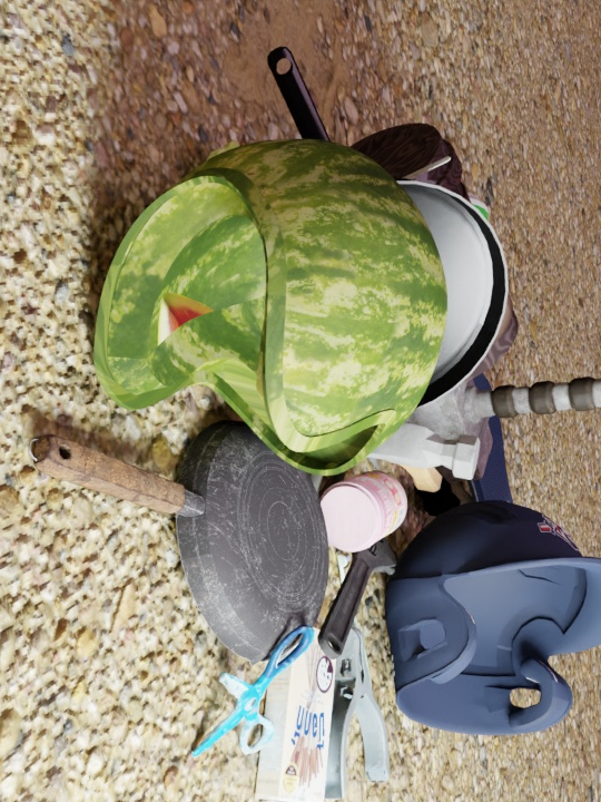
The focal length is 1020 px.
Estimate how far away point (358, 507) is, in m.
0.951
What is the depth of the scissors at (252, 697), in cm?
81.3
